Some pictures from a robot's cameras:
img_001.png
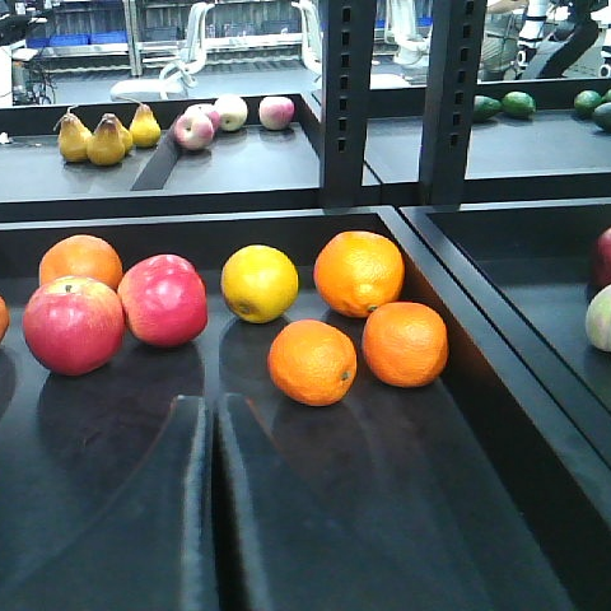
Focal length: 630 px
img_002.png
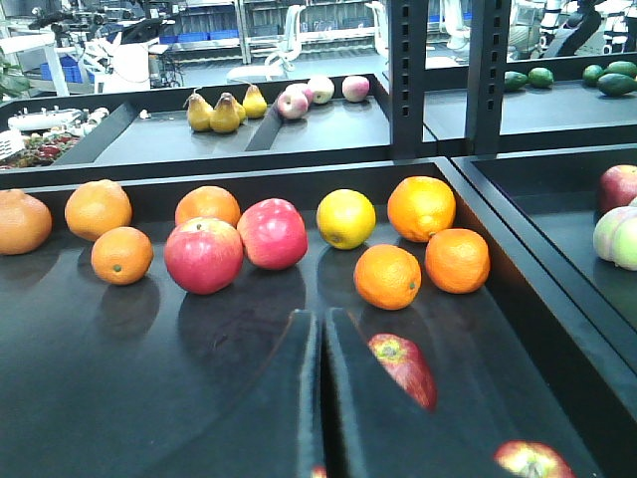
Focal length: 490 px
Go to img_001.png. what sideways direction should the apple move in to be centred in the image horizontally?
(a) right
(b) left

a

